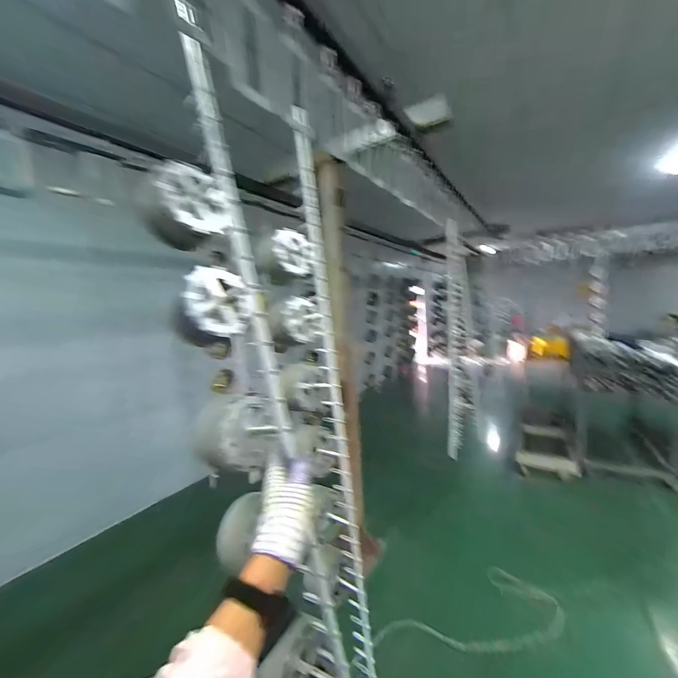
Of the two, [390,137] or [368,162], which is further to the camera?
[390,137]

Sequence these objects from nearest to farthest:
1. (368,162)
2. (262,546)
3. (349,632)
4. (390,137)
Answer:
(262,546), (349,632), (368,162), (390,137)

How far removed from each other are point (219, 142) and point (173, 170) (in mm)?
95

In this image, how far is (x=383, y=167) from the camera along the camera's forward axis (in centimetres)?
123.9

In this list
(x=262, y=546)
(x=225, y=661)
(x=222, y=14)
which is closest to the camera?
(x=225, y=661)

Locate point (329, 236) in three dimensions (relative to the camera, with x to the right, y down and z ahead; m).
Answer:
(-0.051, -0.565, 1.745)

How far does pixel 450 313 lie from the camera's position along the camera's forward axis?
7.350 feet

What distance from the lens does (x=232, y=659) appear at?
0.324m

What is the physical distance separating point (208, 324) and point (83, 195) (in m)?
1.422

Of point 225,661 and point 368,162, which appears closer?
point 225,661

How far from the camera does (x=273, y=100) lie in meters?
0.755

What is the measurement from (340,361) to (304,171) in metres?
1.330

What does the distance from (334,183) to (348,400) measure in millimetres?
1204

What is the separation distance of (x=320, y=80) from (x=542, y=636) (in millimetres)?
2530

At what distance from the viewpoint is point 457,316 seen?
2.221 meters

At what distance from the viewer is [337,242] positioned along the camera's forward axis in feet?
5.955

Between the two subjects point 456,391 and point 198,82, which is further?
point 456,391

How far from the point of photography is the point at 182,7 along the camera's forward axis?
1.735 ft

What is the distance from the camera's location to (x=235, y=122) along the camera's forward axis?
85.4cm

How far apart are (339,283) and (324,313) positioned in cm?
110.3

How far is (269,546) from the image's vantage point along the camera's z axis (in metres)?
0.396

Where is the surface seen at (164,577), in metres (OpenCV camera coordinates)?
(-1.036, 1.418, 1.882)

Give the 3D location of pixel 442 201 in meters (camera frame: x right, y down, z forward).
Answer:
(0.638, -0.848, 1.951)
